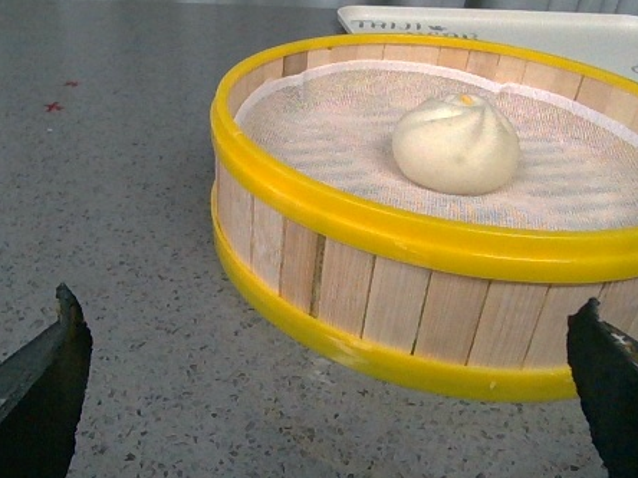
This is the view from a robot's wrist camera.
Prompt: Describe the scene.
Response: A round wooden steamer with yellow rims sits on a speckled grey surface, holding a single pale bun on a cloth liner. Part of a cream tray with lettering shows behind it. Dark gripper fingers are visible at the lower left and right edges.

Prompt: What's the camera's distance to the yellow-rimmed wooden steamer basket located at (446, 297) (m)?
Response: 0.182

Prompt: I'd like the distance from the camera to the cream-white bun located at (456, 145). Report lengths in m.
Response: 0.254

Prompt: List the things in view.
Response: Bun, steamer basket, cloth liner, cream tray, grey surface, gripper fingers

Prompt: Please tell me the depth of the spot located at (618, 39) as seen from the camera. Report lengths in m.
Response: 0.651

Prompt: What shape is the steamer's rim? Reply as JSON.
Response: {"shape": "round"}

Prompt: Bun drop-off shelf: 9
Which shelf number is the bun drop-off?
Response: The bun drop-off shelf is number 9.

